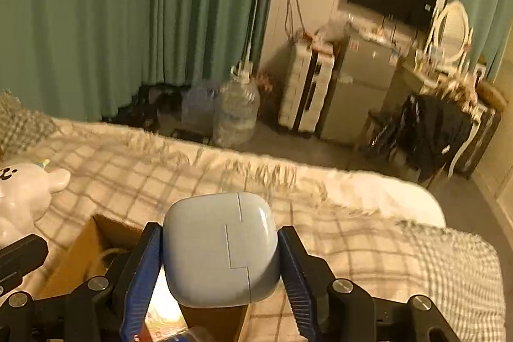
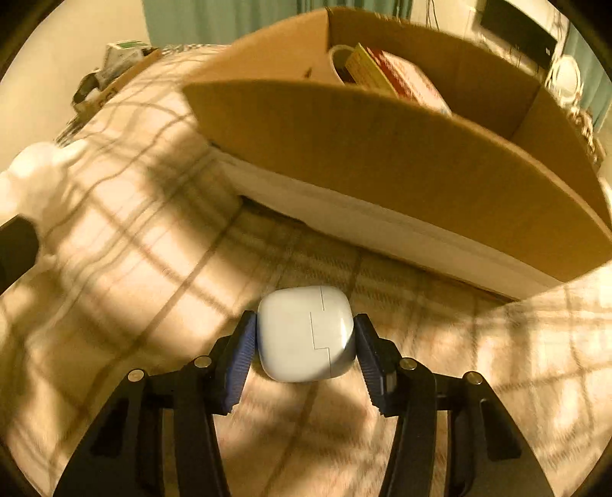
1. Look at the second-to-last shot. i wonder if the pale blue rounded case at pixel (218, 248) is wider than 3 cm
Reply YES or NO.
YES
